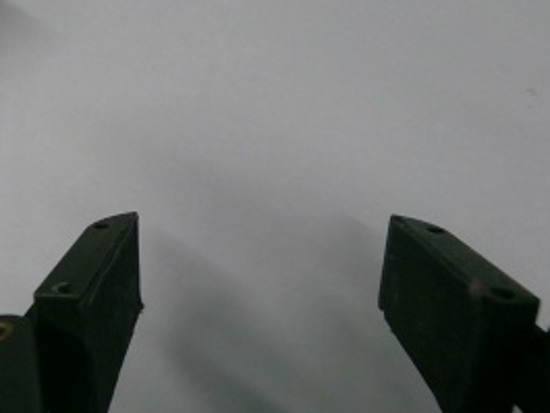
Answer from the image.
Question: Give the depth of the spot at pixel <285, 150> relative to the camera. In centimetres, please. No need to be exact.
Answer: 14

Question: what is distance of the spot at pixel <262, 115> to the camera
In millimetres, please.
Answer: 146

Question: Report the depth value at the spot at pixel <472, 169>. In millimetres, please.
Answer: 141

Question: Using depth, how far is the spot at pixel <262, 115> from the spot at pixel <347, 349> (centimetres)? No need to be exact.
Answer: 8

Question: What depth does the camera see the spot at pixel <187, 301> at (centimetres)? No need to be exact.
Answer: 12

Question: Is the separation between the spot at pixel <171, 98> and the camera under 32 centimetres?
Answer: Yes.

